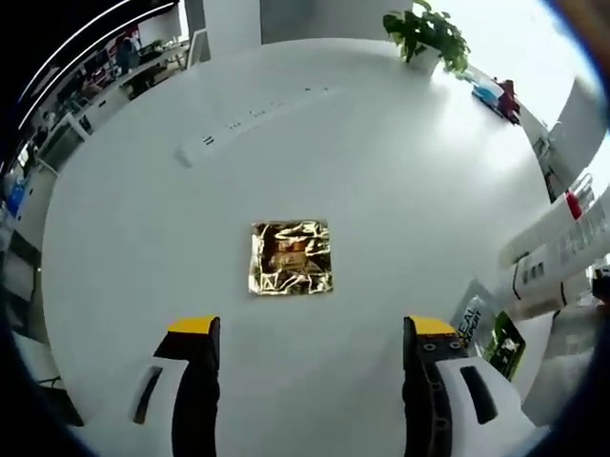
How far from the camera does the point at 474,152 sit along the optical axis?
249 millimetres

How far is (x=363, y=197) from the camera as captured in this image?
186 mm

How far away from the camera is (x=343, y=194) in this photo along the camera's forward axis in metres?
0.187

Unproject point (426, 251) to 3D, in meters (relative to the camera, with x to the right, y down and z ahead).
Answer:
(0.107, 0.022, 0.161)

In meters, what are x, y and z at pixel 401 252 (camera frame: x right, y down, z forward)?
(0.080, 0.022, 0.161)

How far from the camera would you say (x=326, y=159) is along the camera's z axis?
208 mm

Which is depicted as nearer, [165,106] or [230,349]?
[230,349]

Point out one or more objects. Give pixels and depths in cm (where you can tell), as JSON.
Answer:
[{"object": "potted plant", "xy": [427, 33]}, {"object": "round white table", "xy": [286, 133], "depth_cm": 22.9}, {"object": "crinkled gold foil sachet", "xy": [292, 257], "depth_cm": 15.6}]

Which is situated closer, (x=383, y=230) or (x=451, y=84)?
(x=383, y=230)

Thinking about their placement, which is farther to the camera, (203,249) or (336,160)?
(336,160)

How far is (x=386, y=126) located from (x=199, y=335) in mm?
312

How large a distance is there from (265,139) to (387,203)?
15.8 cm

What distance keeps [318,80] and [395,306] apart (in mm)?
404

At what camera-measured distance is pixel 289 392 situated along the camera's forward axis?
10.8cm

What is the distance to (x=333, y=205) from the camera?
7.13 inches

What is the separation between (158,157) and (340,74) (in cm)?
39.7

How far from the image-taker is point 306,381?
0.113m

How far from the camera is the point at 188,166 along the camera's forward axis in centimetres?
20.4
